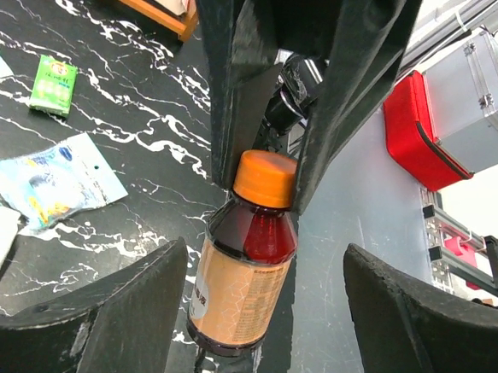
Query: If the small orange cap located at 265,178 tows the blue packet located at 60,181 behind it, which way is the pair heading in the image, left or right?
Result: Right
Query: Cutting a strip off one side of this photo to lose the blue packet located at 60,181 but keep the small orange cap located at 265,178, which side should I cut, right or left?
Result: Left
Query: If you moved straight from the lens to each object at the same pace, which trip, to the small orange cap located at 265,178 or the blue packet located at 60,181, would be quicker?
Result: The small orange cap
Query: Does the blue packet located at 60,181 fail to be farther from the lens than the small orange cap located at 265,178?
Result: No
